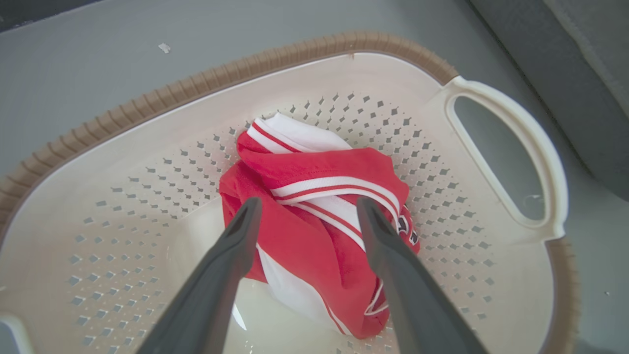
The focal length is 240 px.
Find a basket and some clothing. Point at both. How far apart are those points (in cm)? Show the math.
Basket: at (147, 187), depth ≈ 16.9 cm
Clothing: at (319, 221), depth ≈ 17.3 cm
Difference across the image ≈ 12.6 cm
Depth difference = 17.3 - 16.9 = 0.4 cm
Straight-line distance = sqrt(difference across the image^2 + depth difference^2) = sqrt(12.6^2 + 0.4^2) = 12.6 cm
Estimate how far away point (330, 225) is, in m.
0.173
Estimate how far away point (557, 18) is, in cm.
23.7
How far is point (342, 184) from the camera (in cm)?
17.4
